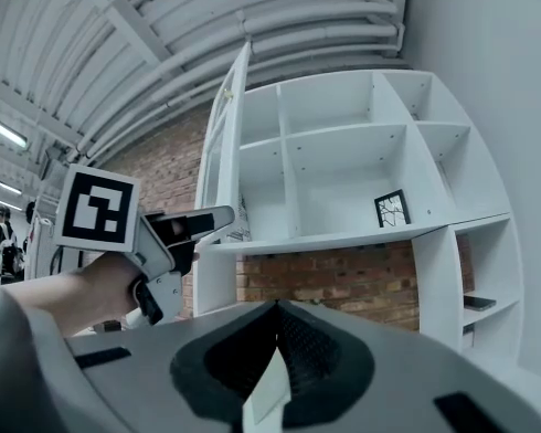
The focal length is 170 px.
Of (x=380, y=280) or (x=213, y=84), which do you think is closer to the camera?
(x=380, y=280)

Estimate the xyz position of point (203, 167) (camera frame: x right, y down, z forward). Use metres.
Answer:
(-0.223, -0.162, 0.525)

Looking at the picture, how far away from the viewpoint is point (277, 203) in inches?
26.84

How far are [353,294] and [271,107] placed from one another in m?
0.866

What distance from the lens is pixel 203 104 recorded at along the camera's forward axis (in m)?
1.218

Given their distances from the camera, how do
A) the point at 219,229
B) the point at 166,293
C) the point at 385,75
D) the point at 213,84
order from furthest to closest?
the point at 213,84 > the point at 385,75 > the point at 219,229 > the point at 166,293

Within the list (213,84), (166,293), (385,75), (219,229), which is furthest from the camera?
(213,84)

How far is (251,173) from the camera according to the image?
65.8 centimetres

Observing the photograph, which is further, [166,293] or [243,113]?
[243,113]

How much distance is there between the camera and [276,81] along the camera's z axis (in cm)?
105.7

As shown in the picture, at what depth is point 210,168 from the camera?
532 millimetres

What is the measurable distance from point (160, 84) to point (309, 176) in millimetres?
1558

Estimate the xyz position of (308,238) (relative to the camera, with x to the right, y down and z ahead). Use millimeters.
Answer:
(89, 51, 379)

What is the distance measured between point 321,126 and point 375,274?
710 millimetres

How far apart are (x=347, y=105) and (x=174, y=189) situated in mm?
1088

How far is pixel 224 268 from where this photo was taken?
0.585m

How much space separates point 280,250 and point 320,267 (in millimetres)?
210

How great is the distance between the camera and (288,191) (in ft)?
1.411

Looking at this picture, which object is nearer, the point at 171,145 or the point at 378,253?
the point at 378,253

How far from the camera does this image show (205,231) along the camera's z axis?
0.187m

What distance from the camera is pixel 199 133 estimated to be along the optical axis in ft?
3.584

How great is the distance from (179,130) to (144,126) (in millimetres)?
673

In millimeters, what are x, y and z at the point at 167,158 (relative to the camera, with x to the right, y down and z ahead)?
(-785, -434, 1122)
